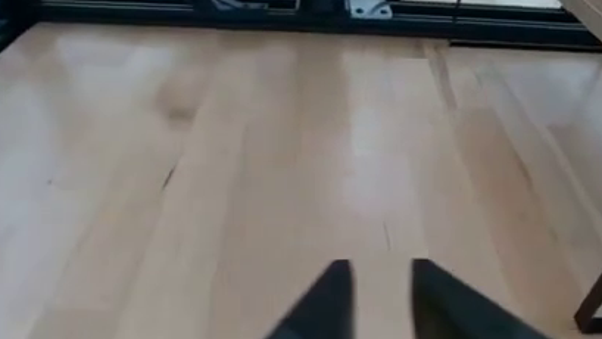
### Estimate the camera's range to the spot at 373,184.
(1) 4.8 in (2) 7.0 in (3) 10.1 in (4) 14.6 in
4

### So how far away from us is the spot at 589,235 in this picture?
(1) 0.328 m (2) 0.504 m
1

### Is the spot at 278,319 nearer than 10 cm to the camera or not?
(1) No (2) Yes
1

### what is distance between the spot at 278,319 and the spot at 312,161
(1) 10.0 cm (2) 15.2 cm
2

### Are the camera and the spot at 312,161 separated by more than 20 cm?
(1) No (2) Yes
2

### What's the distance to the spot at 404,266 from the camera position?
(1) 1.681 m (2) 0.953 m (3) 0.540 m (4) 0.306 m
4

